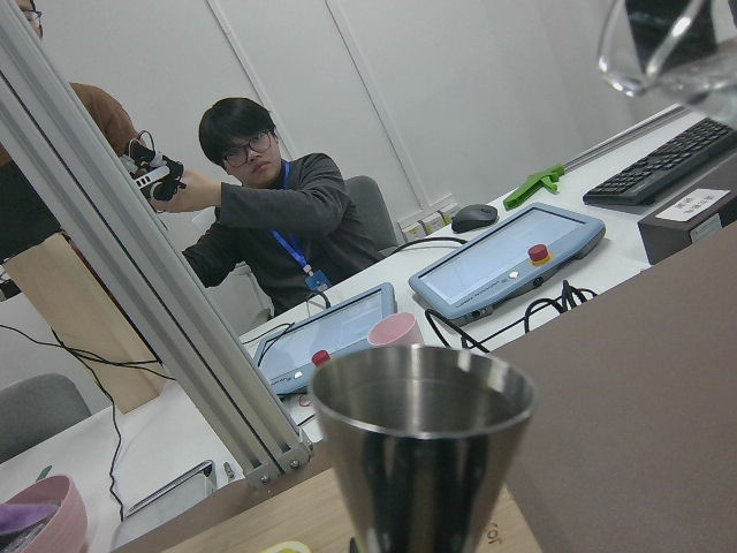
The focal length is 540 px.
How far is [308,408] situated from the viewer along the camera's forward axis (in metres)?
0.837

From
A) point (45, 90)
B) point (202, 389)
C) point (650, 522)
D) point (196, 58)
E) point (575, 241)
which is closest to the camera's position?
point (650, 522)

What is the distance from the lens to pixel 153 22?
6.740 ft

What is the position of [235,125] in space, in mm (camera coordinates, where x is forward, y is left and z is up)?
(1325, 330, 382)

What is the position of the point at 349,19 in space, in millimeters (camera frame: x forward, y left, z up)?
(2159, 79, 1051)

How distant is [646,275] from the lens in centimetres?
54.9

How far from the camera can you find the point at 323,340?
3.093 ft

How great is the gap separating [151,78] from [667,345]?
2171mm

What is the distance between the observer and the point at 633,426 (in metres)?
0.401

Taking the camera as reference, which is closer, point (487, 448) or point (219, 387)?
point (487, 448)

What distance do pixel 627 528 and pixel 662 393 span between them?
12.2 centimetres

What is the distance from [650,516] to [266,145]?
123.7 cm

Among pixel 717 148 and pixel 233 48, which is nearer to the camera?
pixel 717 148

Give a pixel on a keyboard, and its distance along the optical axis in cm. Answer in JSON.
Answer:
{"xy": [658, 173], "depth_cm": 89.8}

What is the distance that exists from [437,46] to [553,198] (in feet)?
4.707

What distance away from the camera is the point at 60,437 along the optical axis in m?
1.227

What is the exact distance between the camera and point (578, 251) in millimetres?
814

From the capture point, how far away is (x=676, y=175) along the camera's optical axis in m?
0.881
